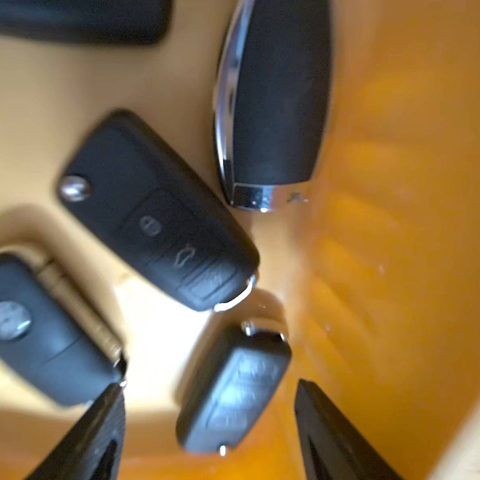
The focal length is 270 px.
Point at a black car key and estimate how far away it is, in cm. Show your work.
Location: (233, 391)
Edges: (196, 370), (265, 408)
Apparent size = √((265 - 196)² + (408 - 370)²) = 79 px
Physical size ≈ 3.6 cm
Distance = focal length × physical size / apparent size = 270 × 3.6 / 79 = 12.3 cm
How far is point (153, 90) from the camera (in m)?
0.081
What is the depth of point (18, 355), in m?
0.096
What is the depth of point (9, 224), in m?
0.092
